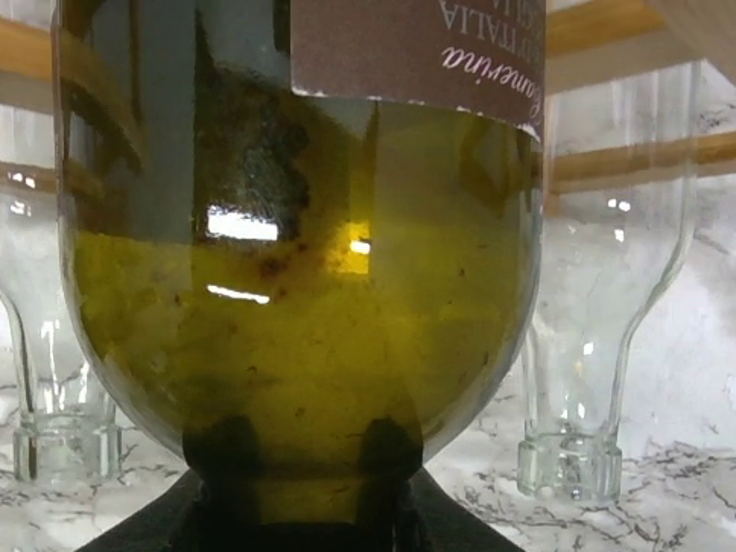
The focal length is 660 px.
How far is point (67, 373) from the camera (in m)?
0.19
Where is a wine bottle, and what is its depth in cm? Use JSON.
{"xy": [306, 148], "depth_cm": 8.3}
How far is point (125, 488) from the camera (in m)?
0.26
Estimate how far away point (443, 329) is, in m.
0.10
